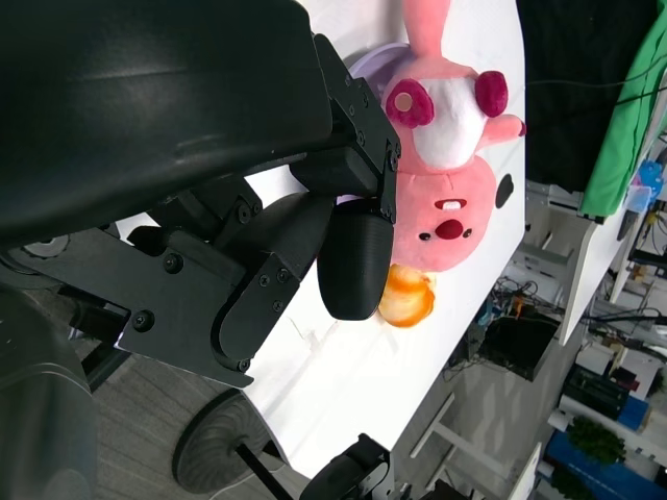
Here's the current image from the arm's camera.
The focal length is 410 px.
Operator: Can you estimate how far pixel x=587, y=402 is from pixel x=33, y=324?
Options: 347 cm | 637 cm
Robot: 637 cm
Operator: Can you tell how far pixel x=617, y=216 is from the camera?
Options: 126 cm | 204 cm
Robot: 126 cm
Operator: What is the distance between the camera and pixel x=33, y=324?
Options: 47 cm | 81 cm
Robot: 47 cm
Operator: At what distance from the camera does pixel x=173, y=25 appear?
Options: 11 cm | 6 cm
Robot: 6 cm
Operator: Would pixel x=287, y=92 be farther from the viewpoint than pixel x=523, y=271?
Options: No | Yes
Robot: No
